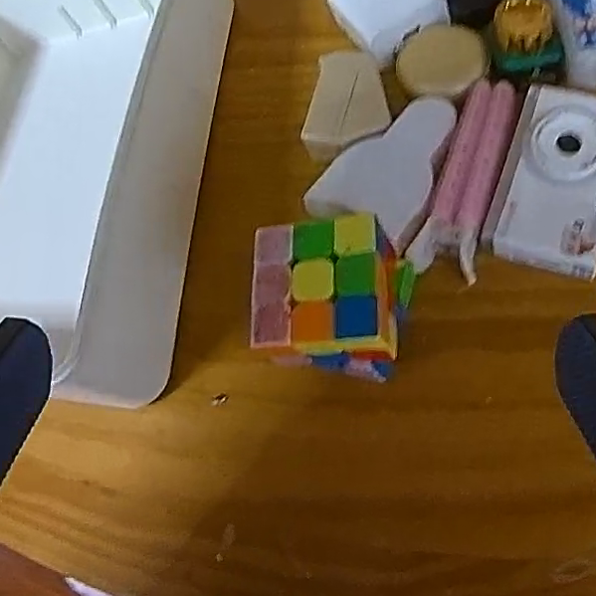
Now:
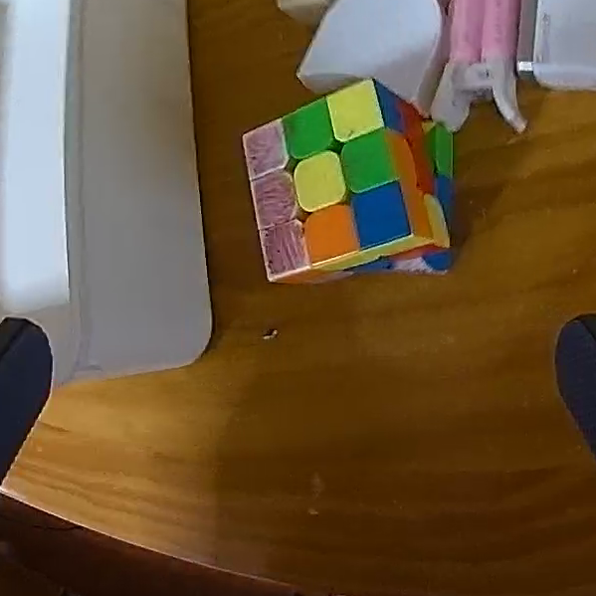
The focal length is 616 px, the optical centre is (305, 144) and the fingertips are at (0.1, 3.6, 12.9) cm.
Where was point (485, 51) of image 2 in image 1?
[459, 216]
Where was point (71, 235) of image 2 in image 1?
[92, 267]
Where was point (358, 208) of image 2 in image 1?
[340, 308]
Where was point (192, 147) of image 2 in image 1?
[190, 229]
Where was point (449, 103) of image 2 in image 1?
[421, 250]
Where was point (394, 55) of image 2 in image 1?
[387, 201]
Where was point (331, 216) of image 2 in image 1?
[316, 308]
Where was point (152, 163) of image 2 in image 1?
[158, 231]
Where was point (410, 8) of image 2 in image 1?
[409, 168]
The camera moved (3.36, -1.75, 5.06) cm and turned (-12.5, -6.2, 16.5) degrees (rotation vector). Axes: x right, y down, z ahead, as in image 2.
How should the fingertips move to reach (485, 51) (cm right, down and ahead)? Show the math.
Same point in image 1: (459, 216)
Lens distortion: small
Without the rotation = (459, 216) rotated by (12.5, 6.2, -16.5) degrees = (528, 24)
Disparity in x = 528 − 485 = 43 px
Pixels from centre = 528 − 305 = 223 px
Depth = (focal length × move right − pixels from centre × move ahead) / disparity = (616 × 3.36 − 223 × 5.06) / 43 = (2069.76 − 1128.38) / 43 = 941.38 / 43 = 21.9 cm
Right of the camera ≈ 6.6 cm
Down from the camera ≈ -3.4 cm
Offset = (right, down, depth) − fingertips = (6.6, -3.4, 21.9) − (0.1, 3.6, 12.9) = (6.5, -7.0, 9.0) cm
Between the fingers? no
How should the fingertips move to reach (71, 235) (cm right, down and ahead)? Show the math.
Same point in image 1: (92, 267)
Lens distortion: significant, but it mostly cancels in the depth
Without the rotation = (92, 267) rotated by (12.5, 6.2, -16.5) degrees = (191, 174)
Disparity in x = 191 − 71 = 120 px
Pixels from centre = 191 − 305 = -114 px
Depth = (focal length × move right − pixels from centre × move ahead) / disparity = (616 × 3.36 − (-114) × 5.06) / 120 = (2069.76 − (-576.84)) / 120 = 2646.6 / 120 = 22.1 cm
Right of the camera ≈ -8.9 cm
Down from the camera ≈ 3.5 cm
Offset = (right, down, depth) − fingertips = (-8.9, 3.5, 22.1) − (0.1, 3.6, 12.9) = (-9.0, -0.1, 9.2) cm
Between the fingers? no
